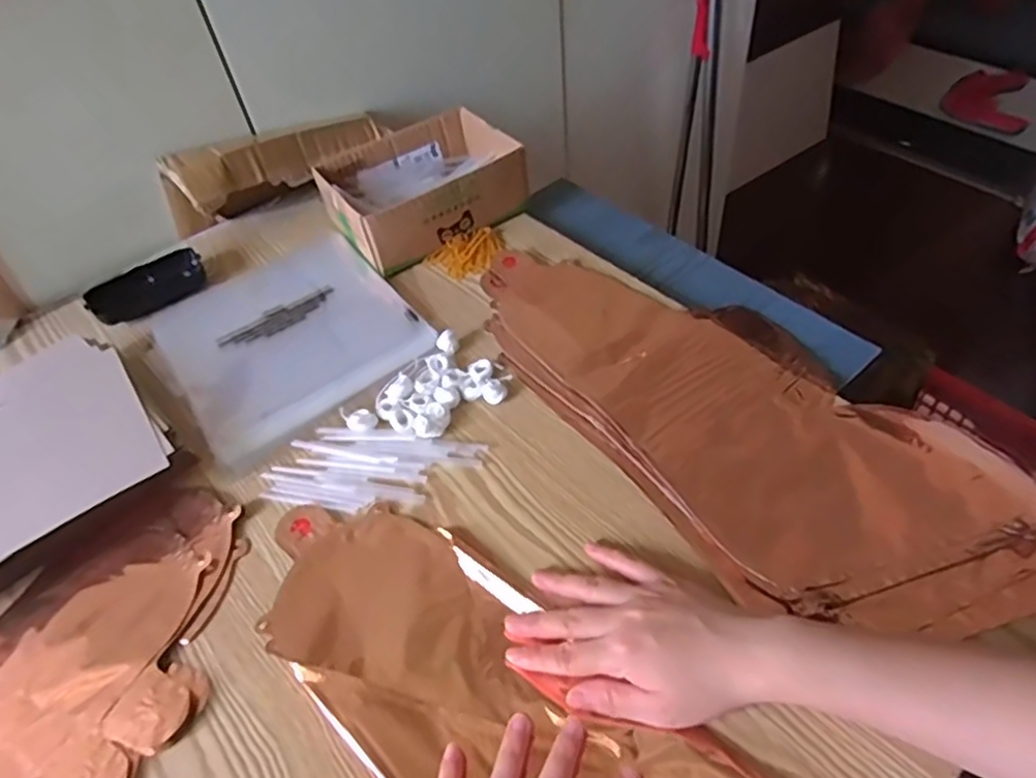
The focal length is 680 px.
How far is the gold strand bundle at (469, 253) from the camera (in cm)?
66.9
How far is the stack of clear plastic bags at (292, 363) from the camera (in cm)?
62.2
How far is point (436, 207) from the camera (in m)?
0.67
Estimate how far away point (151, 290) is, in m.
0.67
